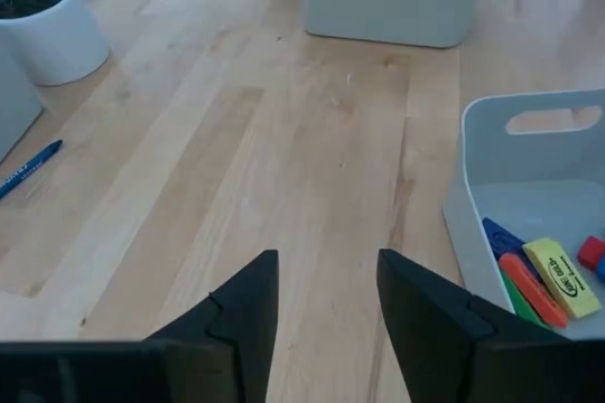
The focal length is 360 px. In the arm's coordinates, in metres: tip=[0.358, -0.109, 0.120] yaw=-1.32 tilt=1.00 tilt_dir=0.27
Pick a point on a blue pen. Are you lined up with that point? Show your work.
Blue pen: at (30, 167)
Going straight down, the gripper lands at: (321, 369)
Gap right in the image ≈ -0.252 m
Gap up in the image ≈ 0.171 m
Image right, in the arm's axes = (cos(yaw), sin(yaw)) = (cos(-1.32), sin(-1.32)) = (0.248, -0.969)
Image up, in the arm's axes = (-sin(yaw), cos(yaw)) = (0.969, 0.248)
Move = gap right · image right + gap up · image up = -0.252 · (0.248, -0.969) + 0.171 · (0.969, 0.248) = (0.103, 0.287) m
Target = tip + move = (0.358, -0.109) + (0.103, 0.287) = (0.461, 0.178) m
Length of the move = √(0.103² + 0.287²) = 0.305 m
Lined up (within 0.02 m)? 0.305 ≥ 0.02, so no
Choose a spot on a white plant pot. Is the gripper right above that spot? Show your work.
White plant pot: at (58, 44)
Going straight down, the gripper lands at: (321, 369)
Gap right in the image ≈ -0.256 m
Gap up in the image ≈ 0.302 m
Image right, in the arm's axes = (cos(yaw), sin(yaw)) = (cos(-1.32), sin(-1.32)) = (0.248, -0.969)
Image up, in the arm's axes = (-sin(yaw), cos(yaw)) = (0.969, 0.248)
Move = gap right · image right + gap up · image up = -0.256 · (0.248, -0.969) + 0.302 · (0.969, 0.248) = (0.229, 0.323) m
Target = tip + move = (0.358, -0.109) + (0.229, 0.323) = (0.587, 0.214) m
Length of the move = √(0.229² + 0.323²) = 0.396 m
Lined up (within 0.02 m)? 0.396 ≥ 0.02, so no
